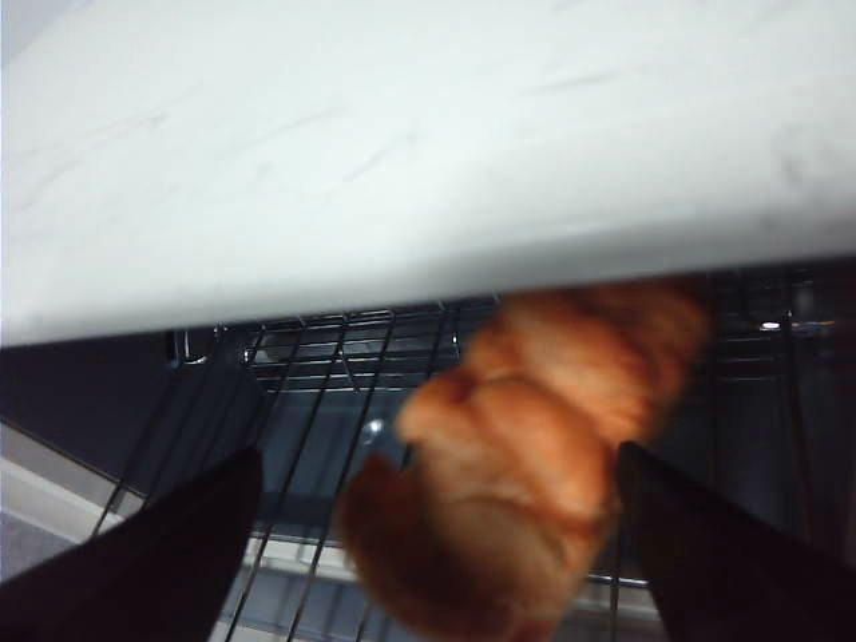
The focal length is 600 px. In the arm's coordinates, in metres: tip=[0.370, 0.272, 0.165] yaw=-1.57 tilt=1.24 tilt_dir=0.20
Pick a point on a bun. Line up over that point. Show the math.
Bun: pixel (535, 454)
Going straight down, the gripper lands at: (472, 493)
Error right in the picture: about 0.015 m
Error up in the picture: about 0.005 m
Picture right, in the arm's axes = (cos(yaw), sin(yaw)) = (cos(-1.57), sin(-1.57)) = (0.001, -1.000)
Picture up, in the arm's axes = (-sin(yaw), cos(yaw)) = (1.000, 0.001)
Move = error right * picture right + error up * picture up = 0.015 * (0.001, -1.000) + 0.005 * (1.000, 0.001) = (0.005, -0.015) m
Goal = tip + move = (0.370, 0.272) + (0.005, -0.015) = (0.375, 0.257) m
Length of the move = sqrt(0.005^2 + (-0.015)^2) = 0.016 m
Lined up already (within 0.02 m)? 0.016 < 0.02, so yes
